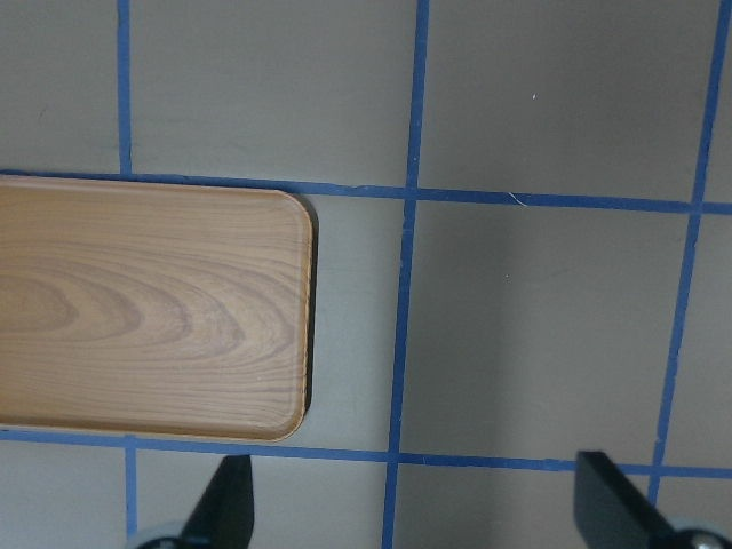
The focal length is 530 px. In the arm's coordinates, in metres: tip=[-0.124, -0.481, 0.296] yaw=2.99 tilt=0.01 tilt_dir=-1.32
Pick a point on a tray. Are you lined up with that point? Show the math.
Tray: pixel (156, 300)
Where the gripper would land: (387, 304)
Gap right in the image ≈ -0.206 m
Gap up in the image ≈ 0.008 m
Image right, in the arm's axes = (cos(yaw), sin(yaw)) = (cos(2.99), sin(2.99)) = (-0.989, 0.151)
Image up, in the arm's axes = (-sin(yaw), cos(yaw)) = (-0.151, -0.989)
Move = gap right × image right + gap up × image up = -0.206 × (-0.989, 0.151) + 0.008 × (-0.151, -0.989) = (0.203, -0.039) m
New position = tip + move = (-0.124, -0.481) + (0.203, -0.039) = (0.079, -0.520) m
Distance to move = √(0.203² + (-0.039)²) = 0.207 m
Lined up (within 0.02 m)? 0.207 ≥ 0.02, so no
